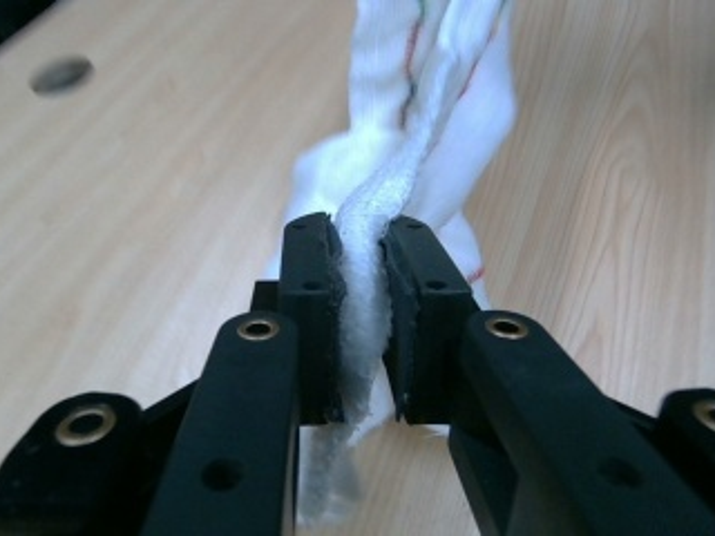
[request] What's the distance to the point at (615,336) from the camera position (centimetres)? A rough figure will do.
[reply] 22
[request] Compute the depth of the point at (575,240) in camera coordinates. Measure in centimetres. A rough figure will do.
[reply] 24
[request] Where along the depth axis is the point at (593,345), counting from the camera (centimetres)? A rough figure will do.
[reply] 21
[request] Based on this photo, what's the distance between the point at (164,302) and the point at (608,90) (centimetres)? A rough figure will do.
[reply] 29
